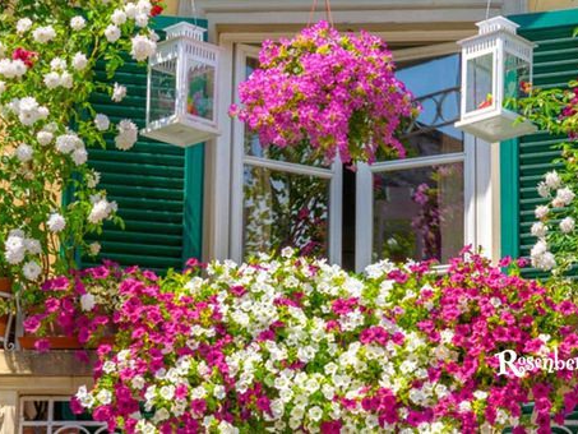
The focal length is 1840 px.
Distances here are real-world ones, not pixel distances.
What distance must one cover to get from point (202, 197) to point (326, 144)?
1125 mm

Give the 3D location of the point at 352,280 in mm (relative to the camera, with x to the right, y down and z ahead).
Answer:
(273, 271, 7871)

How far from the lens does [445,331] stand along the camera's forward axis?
7653 mm

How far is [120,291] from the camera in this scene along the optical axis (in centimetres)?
789

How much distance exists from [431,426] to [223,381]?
88 cm

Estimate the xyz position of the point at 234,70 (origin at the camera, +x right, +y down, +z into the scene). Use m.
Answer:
(-0.28, -0.74, 9.30)

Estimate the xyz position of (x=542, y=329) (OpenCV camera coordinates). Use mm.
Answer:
(1066, 474, 7695)

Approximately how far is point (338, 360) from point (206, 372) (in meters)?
0.55

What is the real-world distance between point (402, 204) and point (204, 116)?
135cm

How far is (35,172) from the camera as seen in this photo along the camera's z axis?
321 inches

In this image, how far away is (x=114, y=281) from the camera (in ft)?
26.4

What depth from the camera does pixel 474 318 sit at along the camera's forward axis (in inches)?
303

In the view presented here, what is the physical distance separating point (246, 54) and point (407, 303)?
6.91 ft

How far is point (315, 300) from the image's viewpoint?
7890 millimetres

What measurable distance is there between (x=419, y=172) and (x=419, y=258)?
0.44m

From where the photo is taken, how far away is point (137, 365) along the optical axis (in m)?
7.65

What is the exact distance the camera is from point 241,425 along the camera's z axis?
24.8ft

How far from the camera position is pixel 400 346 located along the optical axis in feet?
25.0
